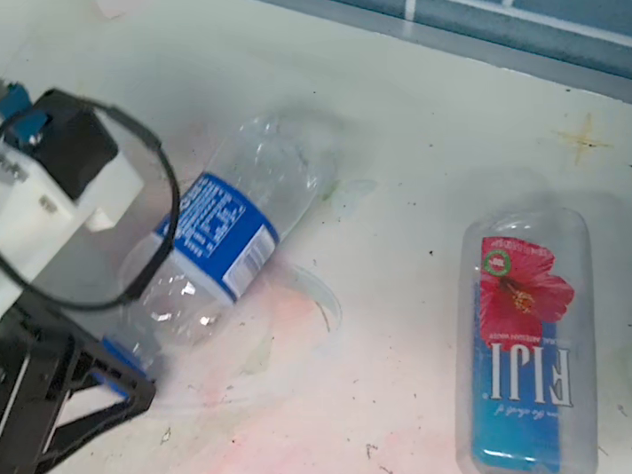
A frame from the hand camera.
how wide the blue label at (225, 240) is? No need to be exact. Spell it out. Five centimetres
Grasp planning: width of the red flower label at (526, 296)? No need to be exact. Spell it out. Four centimetres
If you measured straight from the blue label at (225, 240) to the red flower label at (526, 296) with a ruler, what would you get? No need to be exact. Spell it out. Fourteen centimetres
